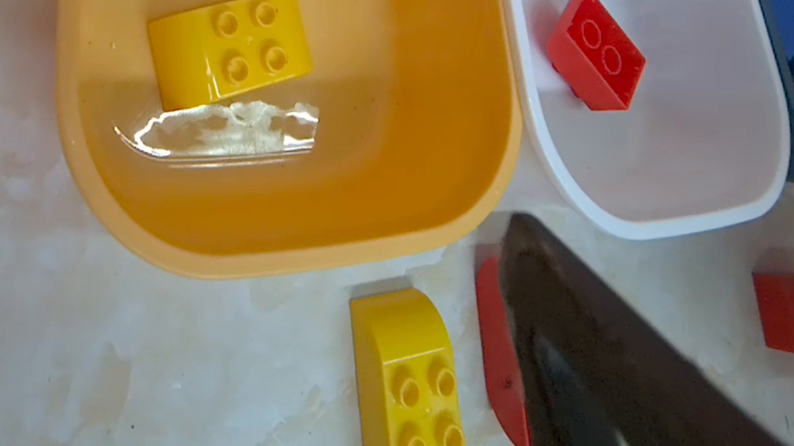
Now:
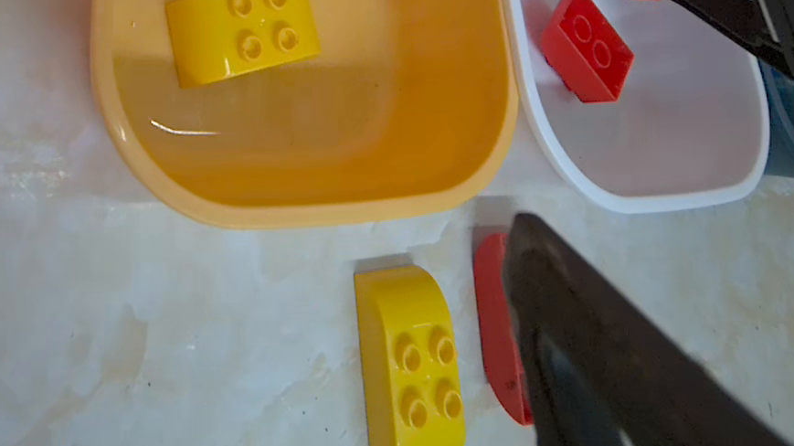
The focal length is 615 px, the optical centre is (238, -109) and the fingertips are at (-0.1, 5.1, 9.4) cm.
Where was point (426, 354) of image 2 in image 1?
[425, 387]
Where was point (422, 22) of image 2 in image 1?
[420, 32]
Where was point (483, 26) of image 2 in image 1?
[485, 34]
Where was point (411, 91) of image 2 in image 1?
[409, 106]
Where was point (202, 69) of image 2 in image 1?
[184, 93]
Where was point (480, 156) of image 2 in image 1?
[482, 182]
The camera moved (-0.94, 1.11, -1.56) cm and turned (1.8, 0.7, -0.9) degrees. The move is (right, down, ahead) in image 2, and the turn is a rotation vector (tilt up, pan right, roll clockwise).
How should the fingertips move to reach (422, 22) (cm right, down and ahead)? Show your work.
In image 1: (420, 32)
Lens distortion: small
Corrected for the turn = (420, 32) rotated by (-1.8, -0.7, 0.9) degrees = (411, 55)
Parallax in y = 55 - 22 = 33 px
Pixels from centre = 55 - (-109) = 164 px
Depth = (focal length * move down - pixels from centre * move ahead) / parallax = (615 * 1.11 - 164 * (-1.56)) / 33 = (682.65 - (-255.84)) / 33 = 938.49 / 33 = 28.4 cm
Right of the camera ~ 8.6 cm
Down from the camera ~ 5.7 cm
From the fingertips = (right, down, depth) - fingertips = (8.6, 5.7, 28.4) - (-0.1, 5.1, 9.4) = (8.7, 0.6, 19.0) cm
Between the fingers? no
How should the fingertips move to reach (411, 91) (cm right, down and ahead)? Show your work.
In image 1: (409, 106)
Lens distortion: small
Corrected for the turn = (409, 106) rotated by (-1.8, -0.7, 0.9) degrees = (399, 130)
Parallax in y = 130 - 91 = 39 px
Pixels from centre = 130 - (-109) = 239 px
Depth = (focal length * move down - pixels from centre * move ahead) / parallax = (615 * 1.11 - 239 * (-1.56)) / 39 = (682.65 - (-372.84)) / 39 = 1055.49 / 39 = 27.1 cm
Right of the camera ~ 7.7 cm
Down from the camera ~ 8.3 cm
From the fingertips = (right, down, depth) - fingertips = (7.7, 8.3, 27.1) - (-0.1, 5.1, 9.4) = (7.8, 3.2, 17.7) cm
Between the fingers? no
